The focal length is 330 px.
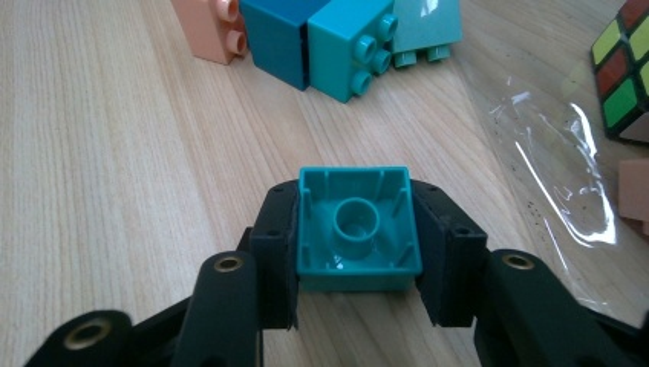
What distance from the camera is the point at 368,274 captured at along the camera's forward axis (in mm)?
78

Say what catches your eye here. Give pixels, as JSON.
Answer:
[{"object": "teal building block", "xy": [357, 230]}]

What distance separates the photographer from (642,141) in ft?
0.425

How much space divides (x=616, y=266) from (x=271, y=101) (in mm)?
137

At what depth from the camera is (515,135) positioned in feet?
0.437

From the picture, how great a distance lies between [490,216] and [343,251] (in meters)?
0.061

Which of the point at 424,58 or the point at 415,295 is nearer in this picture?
the point at 415,295

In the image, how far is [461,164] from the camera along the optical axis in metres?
0.127

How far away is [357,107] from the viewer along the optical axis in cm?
14.1

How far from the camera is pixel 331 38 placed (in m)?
0.119

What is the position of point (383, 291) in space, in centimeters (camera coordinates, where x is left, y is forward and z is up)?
(-1.8, 9.9, -3.2)

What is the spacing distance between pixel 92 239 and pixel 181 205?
0.031 m

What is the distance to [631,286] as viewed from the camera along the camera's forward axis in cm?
10.4

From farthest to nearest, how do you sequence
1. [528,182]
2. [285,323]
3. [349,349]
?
[528,182] > [349,349] > [285,323]

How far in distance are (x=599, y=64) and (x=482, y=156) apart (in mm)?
74

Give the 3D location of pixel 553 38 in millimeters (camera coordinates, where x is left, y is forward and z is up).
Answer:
(-113, 162, 71)

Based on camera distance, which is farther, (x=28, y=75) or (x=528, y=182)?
(x=28, y=75)

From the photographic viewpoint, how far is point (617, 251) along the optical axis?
10.9 cm
